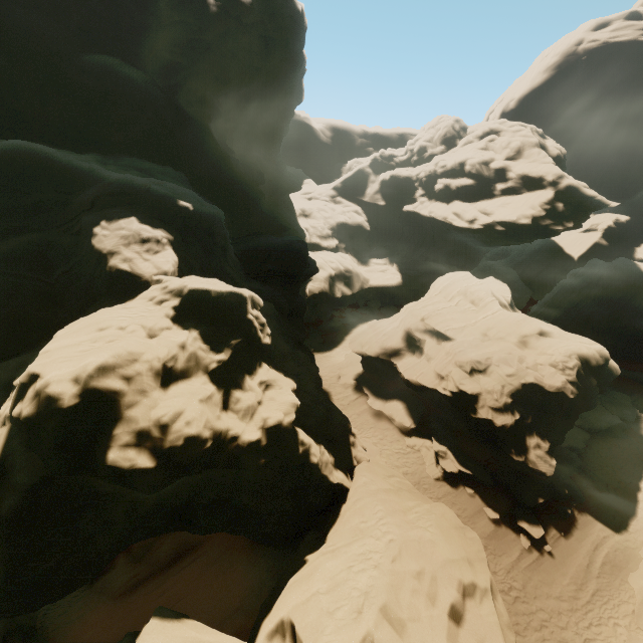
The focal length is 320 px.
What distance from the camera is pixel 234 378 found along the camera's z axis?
11.6 meters

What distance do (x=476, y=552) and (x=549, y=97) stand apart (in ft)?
317

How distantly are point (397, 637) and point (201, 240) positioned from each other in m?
17.6

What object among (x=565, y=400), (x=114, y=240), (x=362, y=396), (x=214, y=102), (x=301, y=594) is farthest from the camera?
(x=214, y=102)

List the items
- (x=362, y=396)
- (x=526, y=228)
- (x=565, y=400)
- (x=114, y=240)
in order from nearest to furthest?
(x=114, y=240) < (x=565, y=400) < (x=362, y=396) < (x=526, y=228)

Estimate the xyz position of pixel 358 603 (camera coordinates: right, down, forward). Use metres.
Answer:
(0.94, 7.25, 8.27)

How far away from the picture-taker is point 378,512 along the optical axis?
1106 cm

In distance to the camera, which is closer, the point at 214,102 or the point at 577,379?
the point at 577,379

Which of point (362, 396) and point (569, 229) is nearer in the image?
point (362, 396)

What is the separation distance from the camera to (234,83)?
27.6m

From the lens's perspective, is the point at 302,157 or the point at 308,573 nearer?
the point at 308,573

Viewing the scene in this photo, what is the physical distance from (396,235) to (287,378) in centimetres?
4306

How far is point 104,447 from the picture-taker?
779 centimetres

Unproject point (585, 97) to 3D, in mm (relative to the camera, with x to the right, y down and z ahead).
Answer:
(56499, -47890, 68875)

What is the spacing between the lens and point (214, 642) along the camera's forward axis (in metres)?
7.16

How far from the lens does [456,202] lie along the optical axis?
40.4 m

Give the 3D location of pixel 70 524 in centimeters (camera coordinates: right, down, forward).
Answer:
(-738, 599, 947)

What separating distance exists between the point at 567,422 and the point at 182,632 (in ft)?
70.5

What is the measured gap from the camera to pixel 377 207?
51906 mm

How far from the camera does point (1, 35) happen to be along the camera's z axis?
19031 mm

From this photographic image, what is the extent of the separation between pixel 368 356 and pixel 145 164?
21.3 metres

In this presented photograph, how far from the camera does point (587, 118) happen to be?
221 ft

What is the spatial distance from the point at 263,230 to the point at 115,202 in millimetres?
13701
